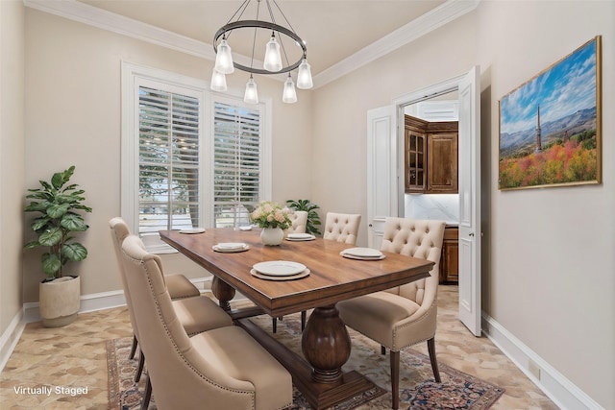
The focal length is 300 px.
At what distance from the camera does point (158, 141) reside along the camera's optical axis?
381 cm

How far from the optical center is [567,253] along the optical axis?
180 cm

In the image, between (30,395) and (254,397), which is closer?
(254,397)

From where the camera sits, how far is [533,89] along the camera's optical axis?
2.12 m

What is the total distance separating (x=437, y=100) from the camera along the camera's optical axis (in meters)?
5.28

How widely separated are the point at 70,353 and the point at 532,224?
143 inches

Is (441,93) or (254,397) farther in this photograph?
(441,93)

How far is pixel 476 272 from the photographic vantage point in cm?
275

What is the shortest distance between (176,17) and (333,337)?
3760 mm

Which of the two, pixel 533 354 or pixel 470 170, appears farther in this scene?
pixel 470 170

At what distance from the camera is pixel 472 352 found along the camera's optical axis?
245 cm

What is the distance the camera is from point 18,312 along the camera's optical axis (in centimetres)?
285

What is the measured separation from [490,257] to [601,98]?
1.62m

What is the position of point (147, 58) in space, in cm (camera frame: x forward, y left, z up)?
(373, 196, 181)

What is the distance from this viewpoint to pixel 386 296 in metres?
2.12

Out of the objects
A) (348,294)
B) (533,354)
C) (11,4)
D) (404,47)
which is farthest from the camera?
(404,47)

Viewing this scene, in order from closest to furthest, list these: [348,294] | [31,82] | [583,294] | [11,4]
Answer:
[348,294] → [583,294] → [11,4] → [31,82]

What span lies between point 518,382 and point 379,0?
353 centimetres

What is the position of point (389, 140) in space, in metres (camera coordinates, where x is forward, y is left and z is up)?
(3.87, -1.05, 0.82)

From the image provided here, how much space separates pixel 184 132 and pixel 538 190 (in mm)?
3835

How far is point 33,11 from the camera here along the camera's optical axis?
3.07 meters

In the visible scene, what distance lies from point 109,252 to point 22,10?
2551 millimetres

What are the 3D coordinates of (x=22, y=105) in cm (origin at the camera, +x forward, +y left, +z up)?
(296, 278, 97)
